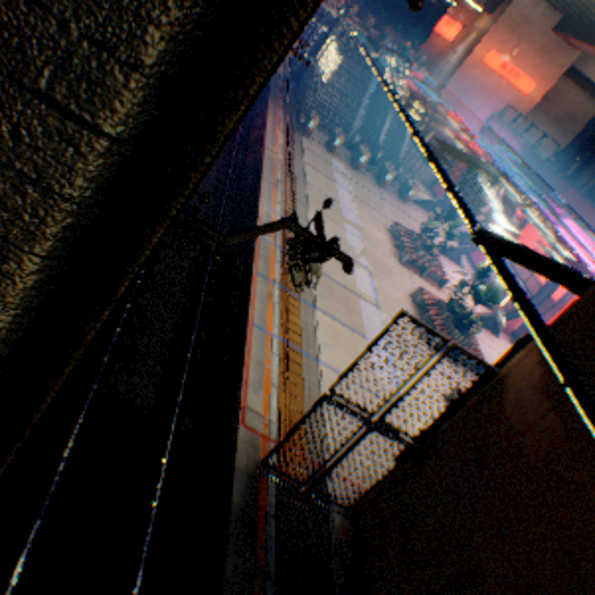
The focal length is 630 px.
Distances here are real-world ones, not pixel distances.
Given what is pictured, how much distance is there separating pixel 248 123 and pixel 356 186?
25.8 ft

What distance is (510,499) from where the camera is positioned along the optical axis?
11.2 metres

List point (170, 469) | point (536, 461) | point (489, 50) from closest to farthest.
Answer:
point (536, 461), point (170, 469), point (489, 50)

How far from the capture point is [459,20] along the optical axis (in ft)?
169

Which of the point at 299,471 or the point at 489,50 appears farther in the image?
the point at 489,50

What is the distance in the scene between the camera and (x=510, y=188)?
62.6ft

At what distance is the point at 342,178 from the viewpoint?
36.9 meters

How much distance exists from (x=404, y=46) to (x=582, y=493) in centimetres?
4876

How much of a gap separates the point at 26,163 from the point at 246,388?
1320 centimetres

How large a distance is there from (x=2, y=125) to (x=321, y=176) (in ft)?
105

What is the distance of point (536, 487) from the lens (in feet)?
35.5

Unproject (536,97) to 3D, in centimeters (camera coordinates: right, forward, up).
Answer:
(1759, 4732, 1495)

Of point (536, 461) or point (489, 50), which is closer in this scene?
point (536, 461)

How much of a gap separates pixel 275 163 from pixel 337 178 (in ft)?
18.8

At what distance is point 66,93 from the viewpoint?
9.45 ft

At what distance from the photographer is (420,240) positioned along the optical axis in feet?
107

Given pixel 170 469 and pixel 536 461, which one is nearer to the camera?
pixel 536 461

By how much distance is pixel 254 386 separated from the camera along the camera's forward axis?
1619 centimetres

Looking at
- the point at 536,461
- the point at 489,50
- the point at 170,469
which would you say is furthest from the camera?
the point at 489,50

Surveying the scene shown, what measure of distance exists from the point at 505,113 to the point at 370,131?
10361 mm

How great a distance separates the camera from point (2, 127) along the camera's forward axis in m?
2.95

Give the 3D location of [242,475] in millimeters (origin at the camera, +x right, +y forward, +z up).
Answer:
(-1216, 13590, -3707)

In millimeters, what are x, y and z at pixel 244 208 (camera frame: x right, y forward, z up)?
(-2385, 27109, 3917)
